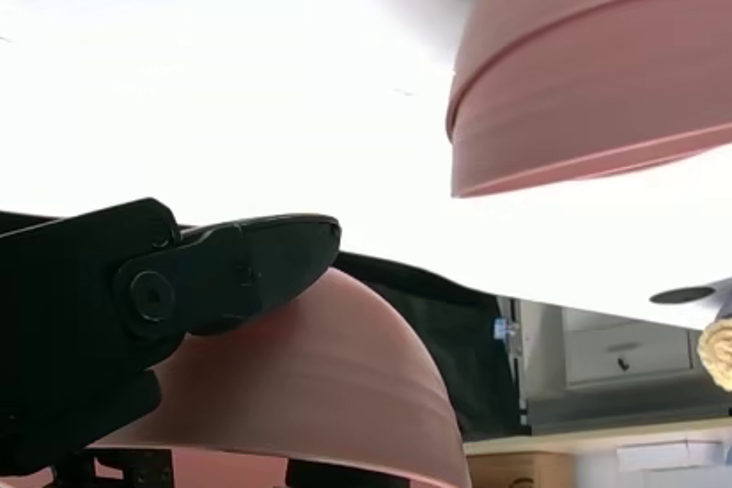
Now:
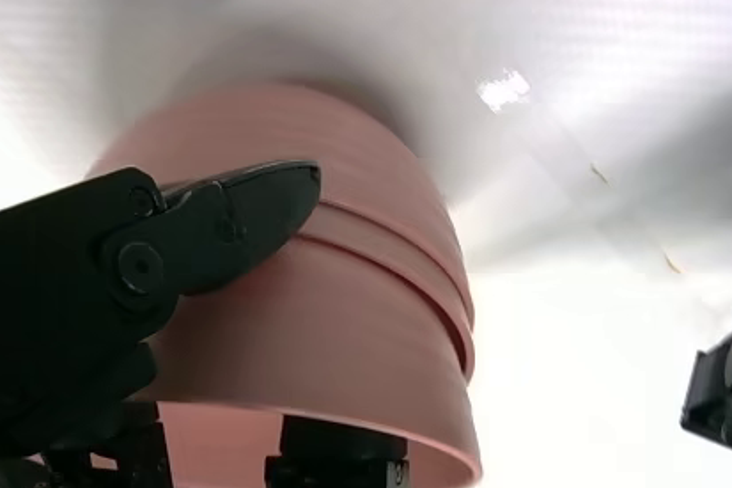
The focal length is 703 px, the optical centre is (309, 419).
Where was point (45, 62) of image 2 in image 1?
out of view
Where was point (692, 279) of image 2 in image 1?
out of view
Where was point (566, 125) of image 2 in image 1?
out of view
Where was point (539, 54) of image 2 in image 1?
out of view
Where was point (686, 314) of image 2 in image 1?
out of view
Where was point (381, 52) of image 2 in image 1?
out of view
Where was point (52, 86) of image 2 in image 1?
out of view
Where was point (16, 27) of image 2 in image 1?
out of view
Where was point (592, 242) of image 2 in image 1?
out of view
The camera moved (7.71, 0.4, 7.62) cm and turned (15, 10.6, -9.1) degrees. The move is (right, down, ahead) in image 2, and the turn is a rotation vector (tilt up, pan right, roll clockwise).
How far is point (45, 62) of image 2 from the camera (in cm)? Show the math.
Same point in image 1: out of view, so can't triangulate
Depth ~ 20.1 cm
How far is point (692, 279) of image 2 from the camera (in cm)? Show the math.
Same point in image 1: out of view, so can't triangulate
Depth ~ 28.2 cm
